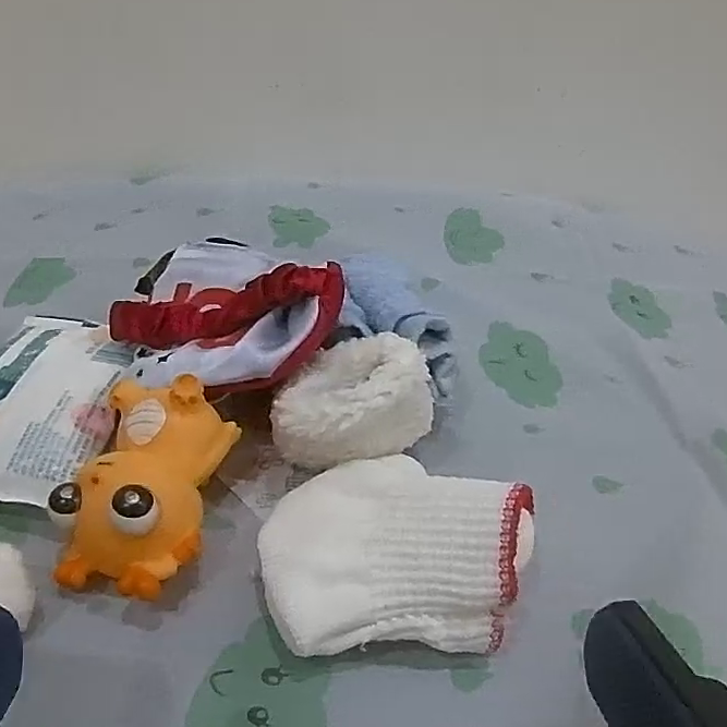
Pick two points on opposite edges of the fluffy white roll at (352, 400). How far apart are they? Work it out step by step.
Actual size ≈ 6.1 cm
Opposite edges: (270, 418), (431, 384)
Size in pixels = √((431 - 270)² + (418 - 384)²) = 165 px
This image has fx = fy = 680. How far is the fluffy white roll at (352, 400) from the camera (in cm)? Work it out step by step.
Distance from the camera = focal length × actual size / size in pixels = 680 × 6.1 / 165 = 25.1 cm
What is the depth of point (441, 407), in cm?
31.1
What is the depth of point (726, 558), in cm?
23.7
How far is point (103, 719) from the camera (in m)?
0.191
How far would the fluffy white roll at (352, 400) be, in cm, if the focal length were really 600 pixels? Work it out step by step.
Distance from the camera = focal length × actual size / size in pixels = 600 × 6.1 / 165 = 22.2 cm
